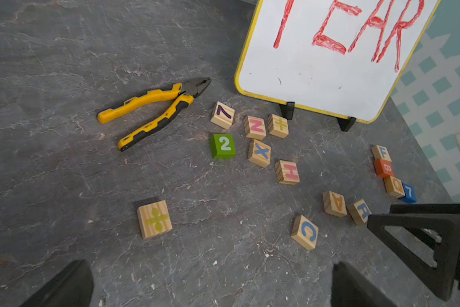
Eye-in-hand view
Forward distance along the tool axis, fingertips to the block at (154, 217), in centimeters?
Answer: 13.6 centimeters.
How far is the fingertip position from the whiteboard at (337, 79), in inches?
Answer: 17.3 inches.
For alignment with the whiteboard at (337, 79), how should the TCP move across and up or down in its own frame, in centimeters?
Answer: 22.8 centimeters right, 3.4 centimeters down.
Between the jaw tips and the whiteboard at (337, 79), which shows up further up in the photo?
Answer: The whiteboard at (337, 79).
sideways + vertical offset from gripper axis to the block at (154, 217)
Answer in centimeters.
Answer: 5.7 centimeters left, 10.5 centimeters down.
